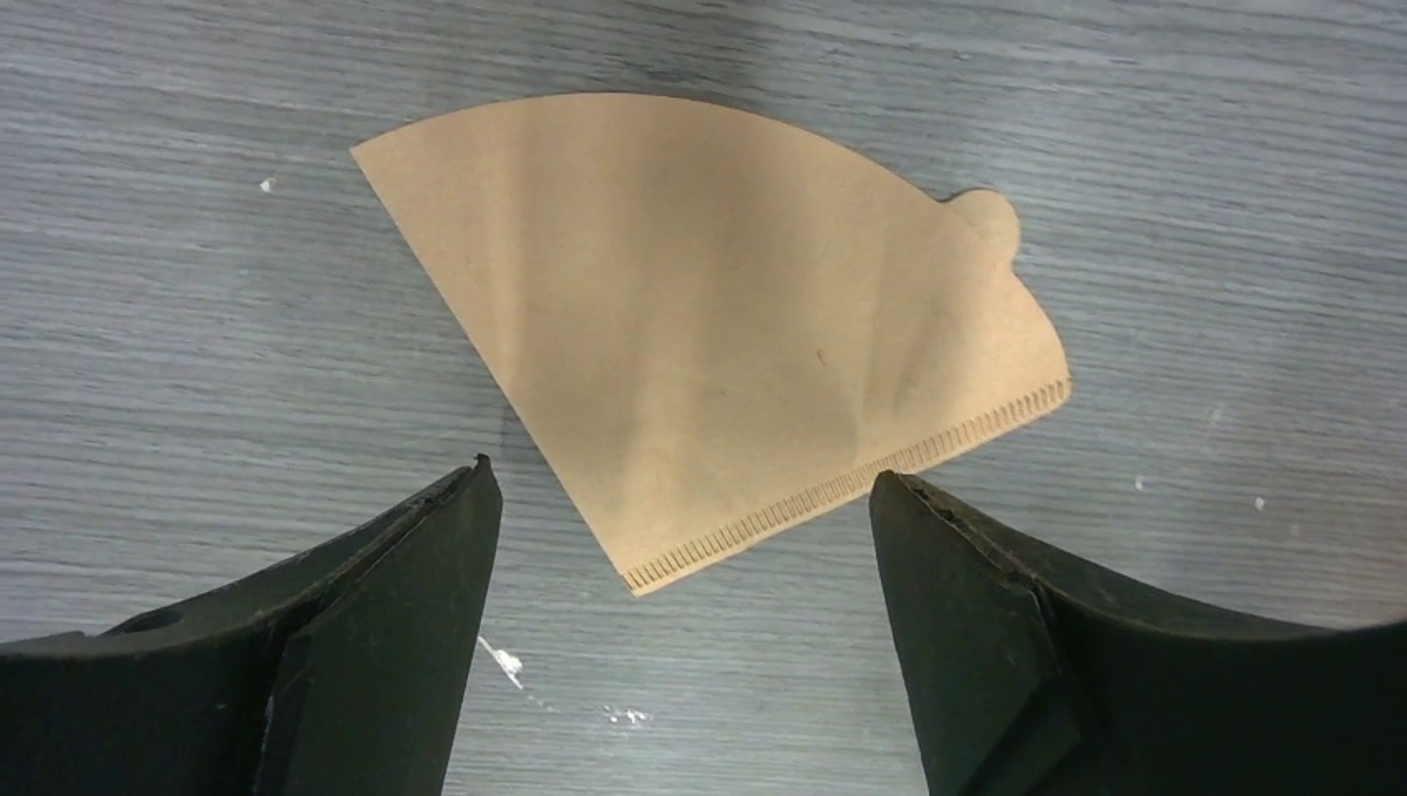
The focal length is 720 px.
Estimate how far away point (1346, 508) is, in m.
0.183
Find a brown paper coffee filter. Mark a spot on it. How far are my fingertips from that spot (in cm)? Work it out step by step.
Where the fingertips would meet: at (688, 488), depth ≈ 14.9 cm
Brown paper coffee filter: at (759, 330), depth ≈ 15.3 cm
Forward = object depth − fingertip depth = 15.3 − 14.9 = 0.4 cm
Right of the fingertips ≈ 1.5 cm
Down from the fingertips ≈ -3.3 cm
Total distance = √(forward² + right² + down²) = √(0.4² + 1.5² + (-3.3)²) = 3.6 cm
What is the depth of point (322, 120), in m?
0.131
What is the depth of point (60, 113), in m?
0.128
